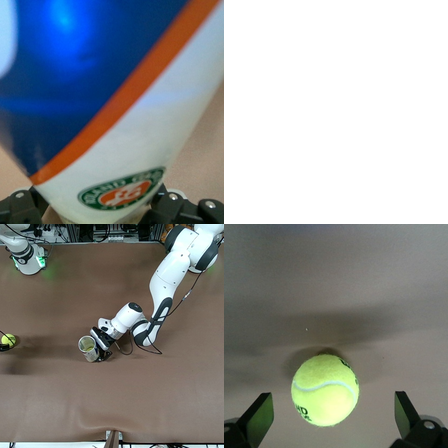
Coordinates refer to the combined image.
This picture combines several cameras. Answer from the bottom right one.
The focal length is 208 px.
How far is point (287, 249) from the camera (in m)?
0.162
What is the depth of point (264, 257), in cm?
16.4
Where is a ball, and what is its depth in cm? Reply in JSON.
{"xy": [325, 391], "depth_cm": 18.0}
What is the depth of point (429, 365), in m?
0.243
